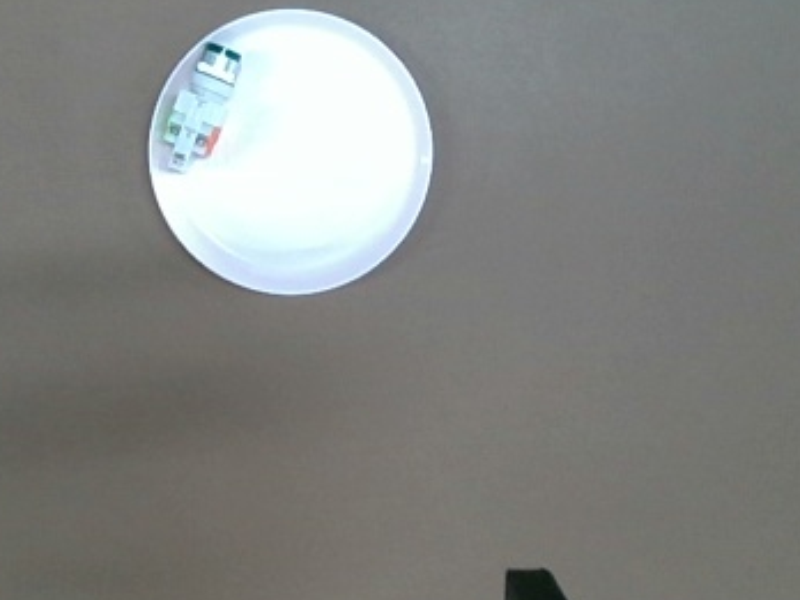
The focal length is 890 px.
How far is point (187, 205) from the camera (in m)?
0.59
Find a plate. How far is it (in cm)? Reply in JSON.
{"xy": [309, 191], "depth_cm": 59.6}
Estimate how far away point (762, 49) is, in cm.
58.6
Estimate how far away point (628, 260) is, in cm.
60.6
